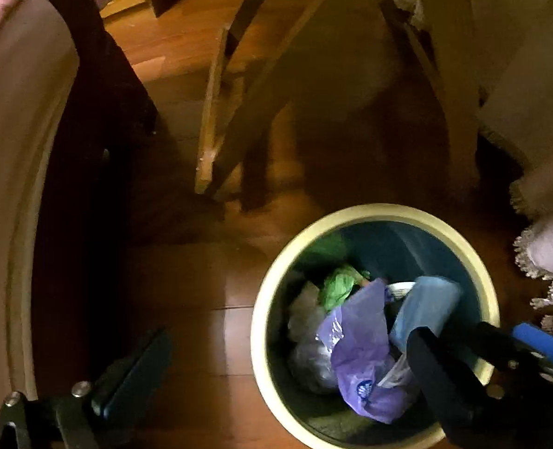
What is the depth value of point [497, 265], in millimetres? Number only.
433
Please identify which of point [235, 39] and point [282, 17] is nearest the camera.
point [235, 39]
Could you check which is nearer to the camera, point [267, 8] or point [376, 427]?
point [376, 427]
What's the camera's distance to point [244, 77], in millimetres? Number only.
626
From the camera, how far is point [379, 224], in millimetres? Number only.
261
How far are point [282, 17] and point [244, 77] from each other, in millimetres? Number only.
332
